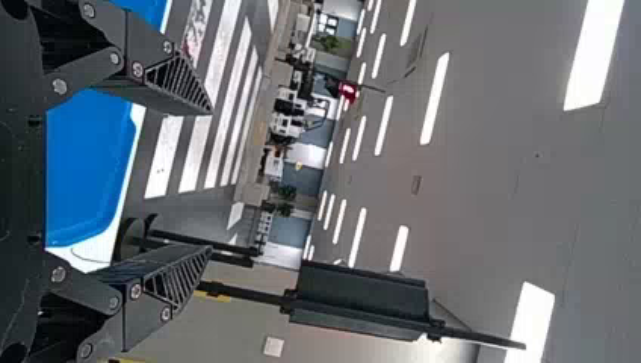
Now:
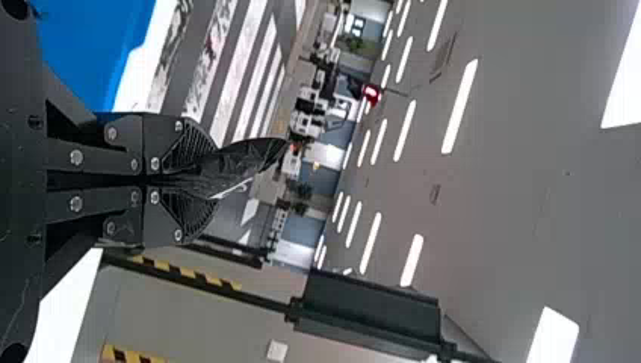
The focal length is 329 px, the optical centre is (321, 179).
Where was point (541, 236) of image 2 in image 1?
[517, 216]
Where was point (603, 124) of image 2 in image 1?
[566, 107]
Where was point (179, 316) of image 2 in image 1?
[173, 320]
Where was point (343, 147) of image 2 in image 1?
[325, 146]
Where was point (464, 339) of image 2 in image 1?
[452, 319]
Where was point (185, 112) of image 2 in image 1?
[166, 118]
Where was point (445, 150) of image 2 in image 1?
[423, 141]
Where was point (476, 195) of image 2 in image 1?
[456, 183]
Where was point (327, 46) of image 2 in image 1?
[302, 46]
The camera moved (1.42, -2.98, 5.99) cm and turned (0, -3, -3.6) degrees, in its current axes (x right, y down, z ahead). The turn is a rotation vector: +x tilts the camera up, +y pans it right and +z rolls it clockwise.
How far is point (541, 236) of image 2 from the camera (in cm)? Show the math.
In image 1: (517, 216)
Lens distortion: small
With the camera's turn undone = (517, 216) rotated by (0, 3, 3.6) degrees = (538, 230)
Shift in y = 230 - 236 = -6 px, too small to triangulate
Depth by eye ≈ 222.8 cm
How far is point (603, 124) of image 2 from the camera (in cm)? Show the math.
In image 1: (566, 107)
Lens distortion: small
With the camera's turn undone = (566, 107) rotated by (0, 3, 3.6) degrees = (598, 121)
Shift in x = 598 - 603 = -5 px, too small to triangulate
Depth by eye ≈ 201.2 cm
